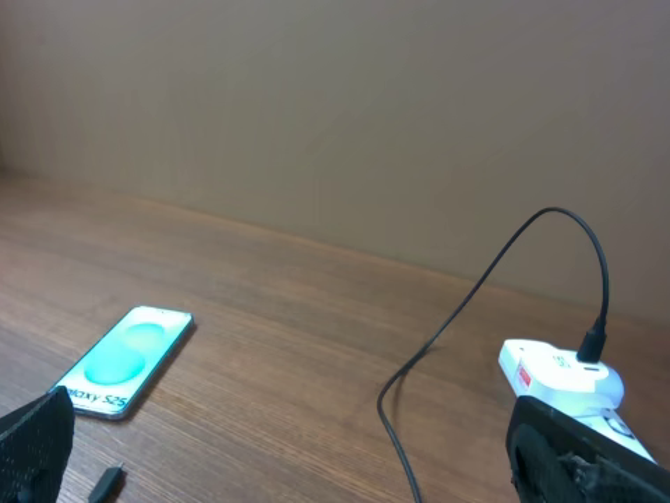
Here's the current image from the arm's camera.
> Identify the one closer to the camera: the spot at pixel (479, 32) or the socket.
The socket.
